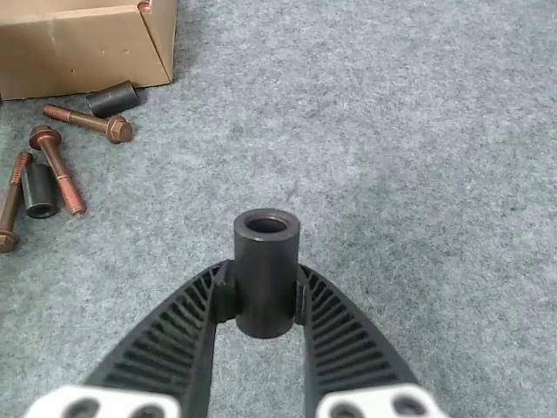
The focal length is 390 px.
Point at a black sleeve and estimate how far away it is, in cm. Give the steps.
Pixel: (265, 266)
Edges: (263, 338), (267, 208)
Span in pixels = √((267 - 263)² + (338 - 208)²) = 130 px
Physical span ≈ 4.1 cm
Depth = focal length × physical span / span in pixels = 390 × 4.1 / 130 = 12.3 cm
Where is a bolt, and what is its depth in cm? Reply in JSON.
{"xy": [86, 122], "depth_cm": 28.6}
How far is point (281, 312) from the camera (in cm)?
12.1
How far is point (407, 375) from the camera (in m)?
0.082
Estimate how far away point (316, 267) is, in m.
0.244
